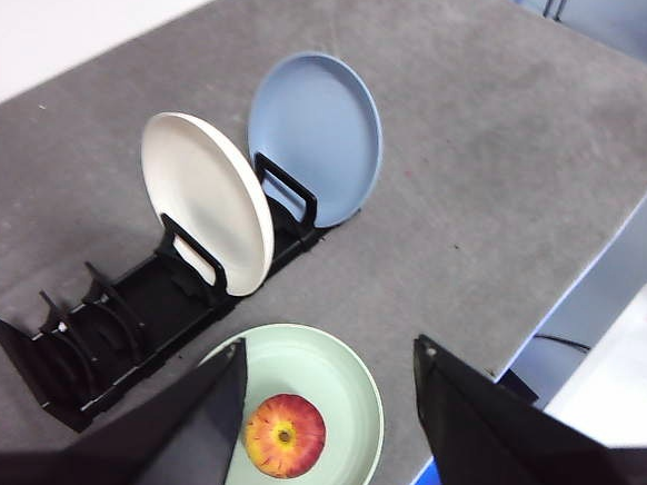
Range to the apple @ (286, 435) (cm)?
42.7
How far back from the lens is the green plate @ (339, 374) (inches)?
20.5
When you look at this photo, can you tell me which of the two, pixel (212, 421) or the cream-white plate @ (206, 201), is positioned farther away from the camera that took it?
cream-white plate @ (206, 201)
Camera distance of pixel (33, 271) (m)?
0.603
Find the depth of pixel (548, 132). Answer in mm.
729
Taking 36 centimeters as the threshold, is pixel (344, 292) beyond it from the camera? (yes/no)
yes
